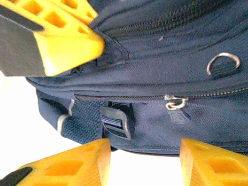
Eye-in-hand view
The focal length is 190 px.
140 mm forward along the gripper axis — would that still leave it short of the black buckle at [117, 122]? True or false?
false
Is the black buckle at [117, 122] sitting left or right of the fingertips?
left
